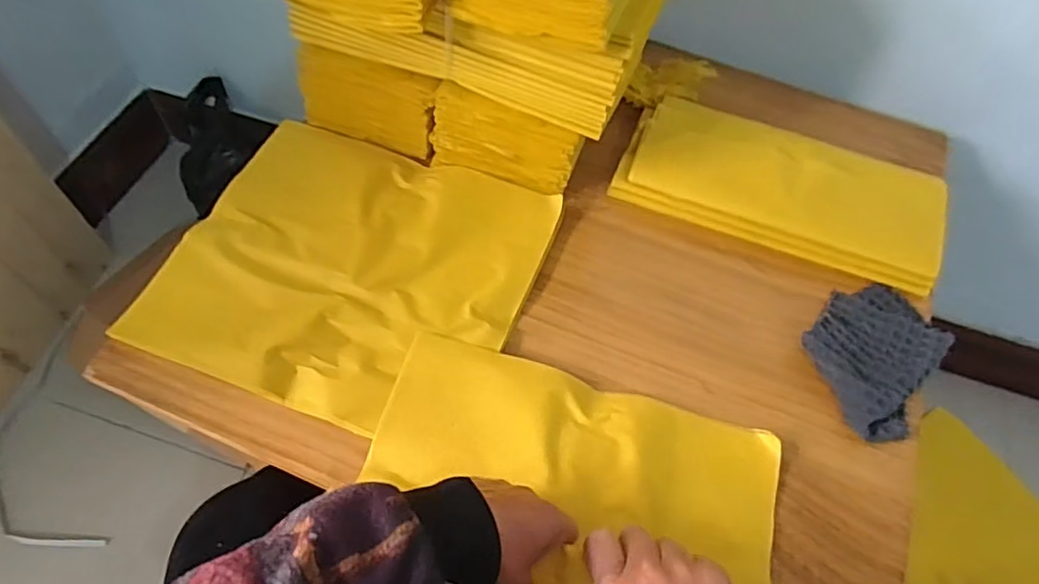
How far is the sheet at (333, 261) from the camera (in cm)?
55.5
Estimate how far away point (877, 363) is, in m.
0.530
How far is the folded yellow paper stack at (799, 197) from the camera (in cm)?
60.2
